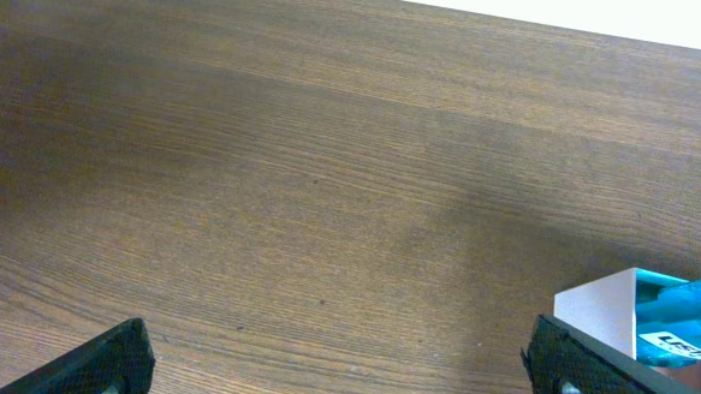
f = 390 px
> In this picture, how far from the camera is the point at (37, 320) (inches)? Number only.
11.9
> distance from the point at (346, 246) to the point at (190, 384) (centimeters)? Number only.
15.9
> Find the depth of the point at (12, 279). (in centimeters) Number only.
31.5
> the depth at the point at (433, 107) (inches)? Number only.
15.8
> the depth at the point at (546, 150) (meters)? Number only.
0.381
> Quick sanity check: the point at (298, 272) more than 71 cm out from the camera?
no
